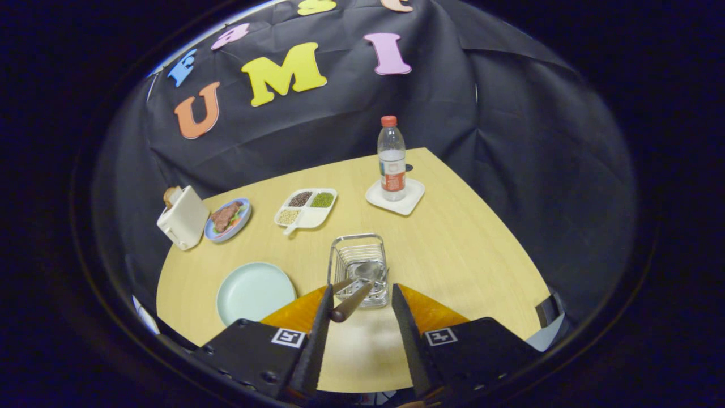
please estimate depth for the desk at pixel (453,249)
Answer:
31.1 centimeters
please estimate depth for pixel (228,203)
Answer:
52.0 centimeters
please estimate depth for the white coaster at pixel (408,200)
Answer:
44.3 centimeters
